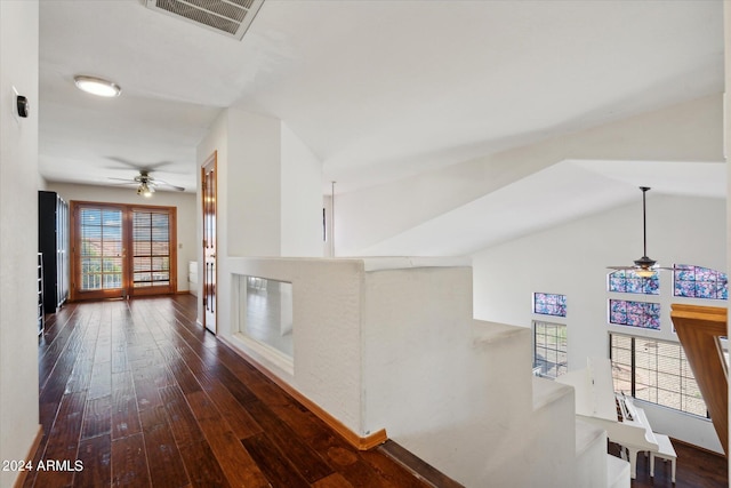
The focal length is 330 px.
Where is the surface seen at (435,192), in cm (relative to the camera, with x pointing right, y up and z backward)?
(115, 84, -530)

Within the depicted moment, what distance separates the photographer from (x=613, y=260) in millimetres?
7512

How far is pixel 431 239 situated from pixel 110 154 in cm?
550

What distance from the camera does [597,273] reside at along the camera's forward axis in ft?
25.3

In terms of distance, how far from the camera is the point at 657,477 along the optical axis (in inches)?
222

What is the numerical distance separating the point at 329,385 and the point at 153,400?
1.08 metres

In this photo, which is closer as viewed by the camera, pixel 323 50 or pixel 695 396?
pixel 323 50

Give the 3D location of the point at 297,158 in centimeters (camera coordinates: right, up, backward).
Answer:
(-80, 101, -383)

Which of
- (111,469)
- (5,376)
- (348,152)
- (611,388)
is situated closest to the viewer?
(5,376)

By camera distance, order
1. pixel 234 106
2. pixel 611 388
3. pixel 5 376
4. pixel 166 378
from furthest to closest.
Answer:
pixel 611 388 > pixel 234 106 > pixel 166 378 > pixel 5 376

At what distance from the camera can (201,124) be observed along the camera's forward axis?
354cm

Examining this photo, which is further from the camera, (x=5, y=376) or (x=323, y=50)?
(x=323, y=50)

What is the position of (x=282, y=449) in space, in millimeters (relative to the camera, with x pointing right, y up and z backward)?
(-364, -904, -1431)

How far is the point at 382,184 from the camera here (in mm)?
6348

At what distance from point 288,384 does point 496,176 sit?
3.76 meters

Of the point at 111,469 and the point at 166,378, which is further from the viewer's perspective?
the point at 166,378

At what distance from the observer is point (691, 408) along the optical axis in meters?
6.62

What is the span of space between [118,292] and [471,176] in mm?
7095

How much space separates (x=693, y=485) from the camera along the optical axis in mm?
5320

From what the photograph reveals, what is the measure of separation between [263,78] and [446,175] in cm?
329

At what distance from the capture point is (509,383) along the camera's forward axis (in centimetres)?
220

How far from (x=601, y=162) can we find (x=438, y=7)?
9.51 ft

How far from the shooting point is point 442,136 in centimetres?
379
